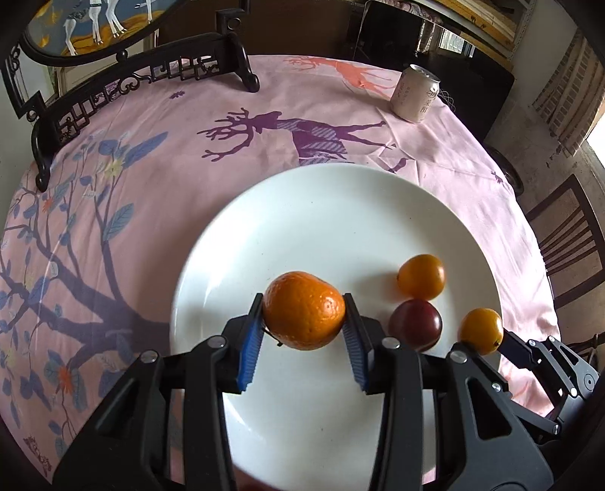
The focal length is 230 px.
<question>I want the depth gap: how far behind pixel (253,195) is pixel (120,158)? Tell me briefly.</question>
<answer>Around 0.042 meters, I think.</answer>
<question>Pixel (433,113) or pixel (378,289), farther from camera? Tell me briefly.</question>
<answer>Farther: pixel (433,113)</answer>
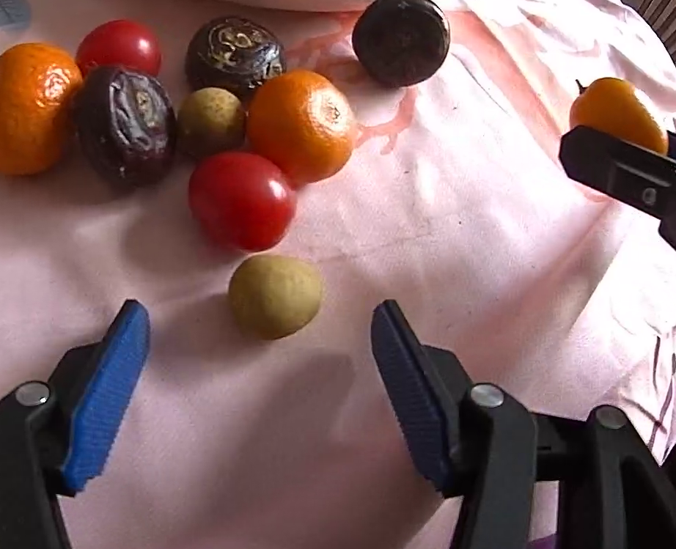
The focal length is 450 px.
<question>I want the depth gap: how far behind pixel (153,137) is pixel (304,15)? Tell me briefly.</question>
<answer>Around 0.066 meters, I think.</answer>
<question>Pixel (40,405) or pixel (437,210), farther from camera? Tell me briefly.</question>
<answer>Farther: pixel (437,210)</answer>
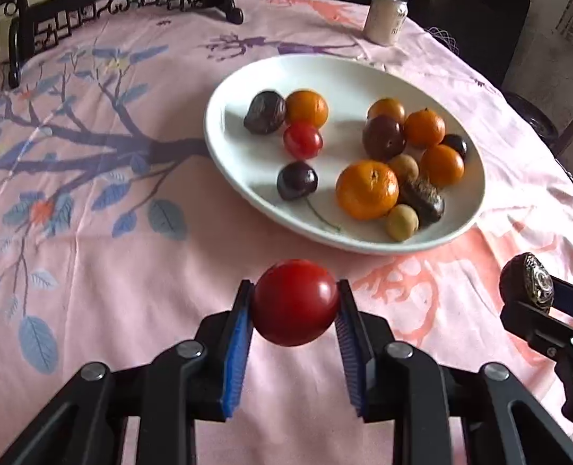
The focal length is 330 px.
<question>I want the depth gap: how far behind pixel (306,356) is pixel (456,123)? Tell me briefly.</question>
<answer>Around 0.113 meters, I think.</answer>
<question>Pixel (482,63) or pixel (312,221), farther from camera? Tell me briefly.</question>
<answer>Farther: pixel (482,63)</answer>
